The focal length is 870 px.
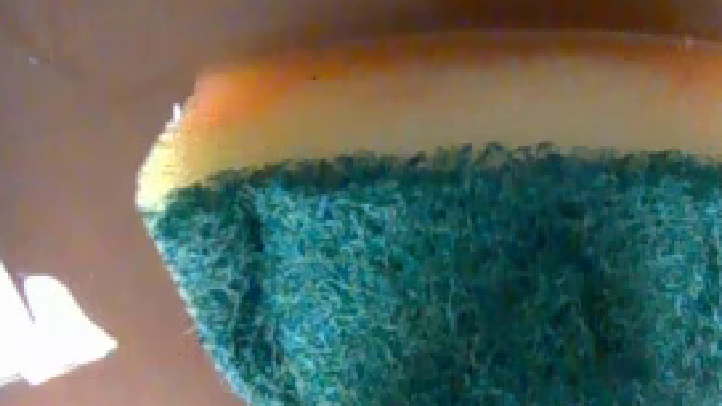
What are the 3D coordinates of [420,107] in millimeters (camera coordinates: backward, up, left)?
(-71, 8, -5)

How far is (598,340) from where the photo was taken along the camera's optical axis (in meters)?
0.07

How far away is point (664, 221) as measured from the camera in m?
0.07

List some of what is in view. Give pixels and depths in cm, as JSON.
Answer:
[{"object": "sponge", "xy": [495, 253], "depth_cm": 6.9}]

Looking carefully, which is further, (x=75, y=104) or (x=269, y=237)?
(x=75, y=104)

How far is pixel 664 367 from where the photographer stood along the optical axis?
7.1 centimetres

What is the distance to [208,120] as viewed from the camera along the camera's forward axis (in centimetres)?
7.7

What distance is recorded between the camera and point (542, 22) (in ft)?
0.27

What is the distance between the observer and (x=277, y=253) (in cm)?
7.3

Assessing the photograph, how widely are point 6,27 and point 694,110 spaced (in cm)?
6.7

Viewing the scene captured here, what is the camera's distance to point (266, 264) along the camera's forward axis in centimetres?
7.4

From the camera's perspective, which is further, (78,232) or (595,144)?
(78,232)

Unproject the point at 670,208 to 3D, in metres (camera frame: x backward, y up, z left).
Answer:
(-0.065, 0.000, -0.024)

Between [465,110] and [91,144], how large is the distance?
0.04 metres

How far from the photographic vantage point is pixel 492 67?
73mm

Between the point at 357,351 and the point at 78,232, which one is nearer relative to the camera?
the point at 357,351

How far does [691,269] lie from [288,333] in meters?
0.03
